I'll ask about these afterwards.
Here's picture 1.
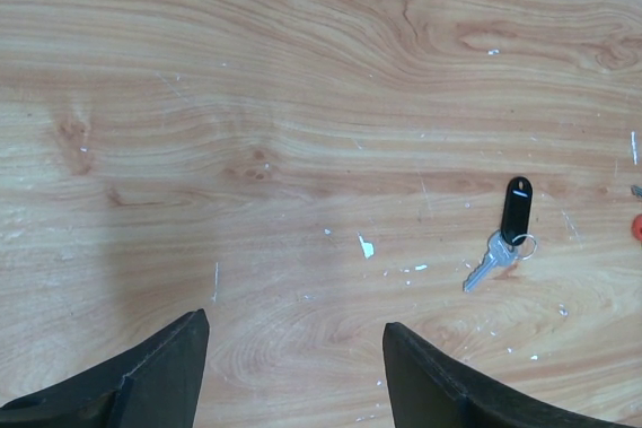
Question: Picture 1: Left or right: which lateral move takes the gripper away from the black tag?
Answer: left

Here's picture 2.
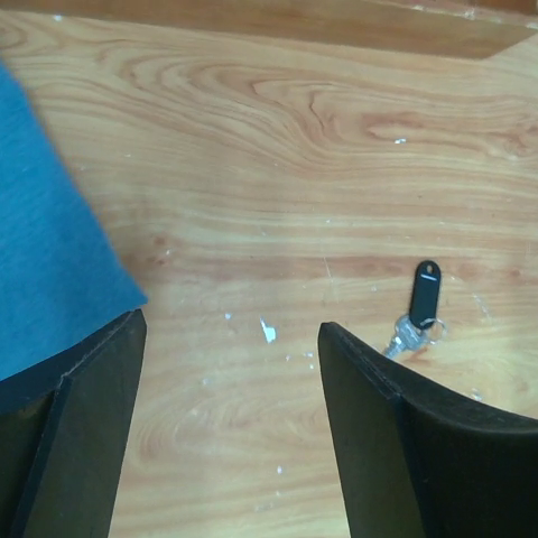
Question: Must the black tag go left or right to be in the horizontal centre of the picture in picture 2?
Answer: left

